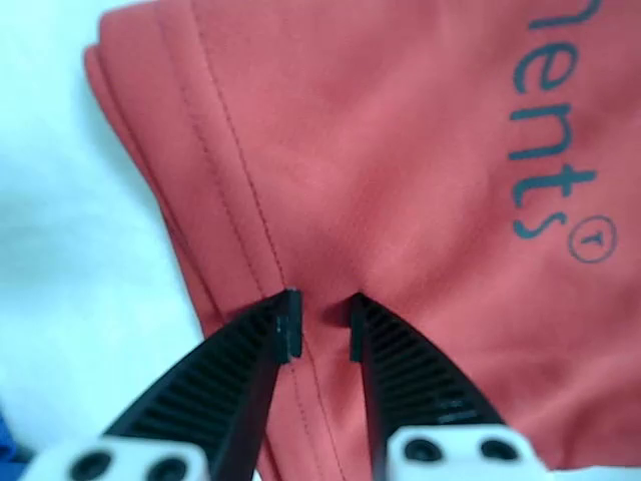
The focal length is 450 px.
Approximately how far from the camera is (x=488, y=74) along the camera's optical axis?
0.367 ft

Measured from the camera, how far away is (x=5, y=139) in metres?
0.097

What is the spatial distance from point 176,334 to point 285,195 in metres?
0.047

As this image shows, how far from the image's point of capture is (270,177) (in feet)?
0.373

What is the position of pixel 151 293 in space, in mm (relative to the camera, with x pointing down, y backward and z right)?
(14, -115, -43)

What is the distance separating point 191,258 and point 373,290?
0.051 metres

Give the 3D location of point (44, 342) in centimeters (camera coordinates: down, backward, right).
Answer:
(2.7, -12.1, -7.4)

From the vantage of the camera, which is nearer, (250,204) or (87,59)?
(87,59)

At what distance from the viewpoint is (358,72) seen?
0.109 metres

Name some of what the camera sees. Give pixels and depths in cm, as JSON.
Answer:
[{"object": "red shirt", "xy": [401, 150], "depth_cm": 11.6}]

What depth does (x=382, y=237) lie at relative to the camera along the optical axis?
0.123 meters

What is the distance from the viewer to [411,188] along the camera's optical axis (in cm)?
12.0

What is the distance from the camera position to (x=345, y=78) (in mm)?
109

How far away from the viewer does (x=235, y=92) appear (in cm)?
10.8

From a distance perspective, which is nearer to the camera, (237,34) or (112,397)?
(237,34)

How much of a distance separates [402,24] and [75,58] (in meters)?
0.072

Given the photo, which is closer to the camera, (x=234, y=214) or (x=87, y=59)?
(x=87, y=59)

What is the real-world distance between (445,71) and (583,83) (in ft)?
0.103
